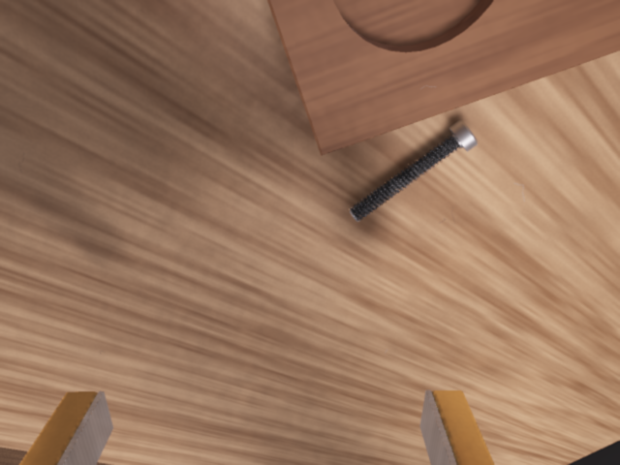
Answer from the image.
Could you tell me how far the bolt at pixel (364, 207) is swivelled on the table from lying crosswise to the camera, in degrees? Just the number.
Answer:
40
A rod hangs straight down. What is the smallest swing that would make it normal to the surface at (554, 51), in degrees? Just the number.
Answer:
0
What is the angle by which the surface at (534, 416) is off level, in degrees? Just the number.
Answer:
0
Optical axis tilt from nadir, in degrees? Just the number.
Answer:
41
